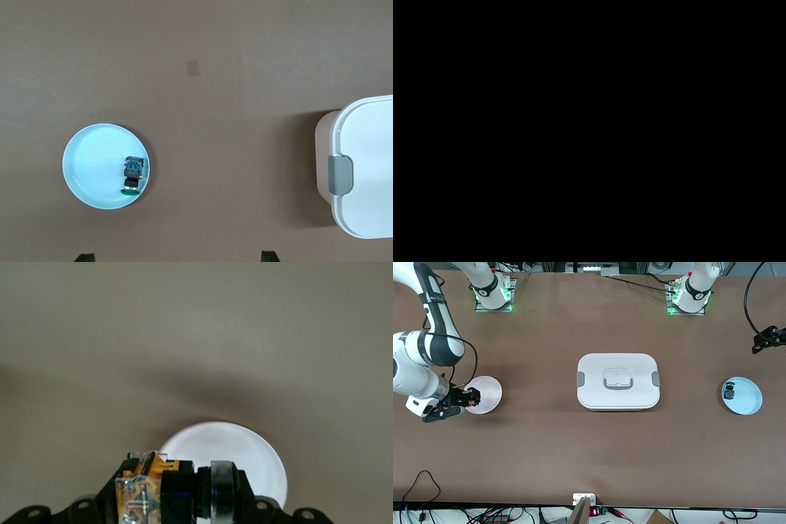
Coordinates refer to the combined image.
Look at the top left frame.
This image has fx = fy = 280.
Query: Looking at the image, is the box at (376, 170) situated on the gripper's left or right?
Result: Right.
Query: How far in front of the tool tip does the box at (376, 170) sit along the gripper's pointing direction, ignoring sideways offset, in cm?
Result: About 28.5 centimeters.
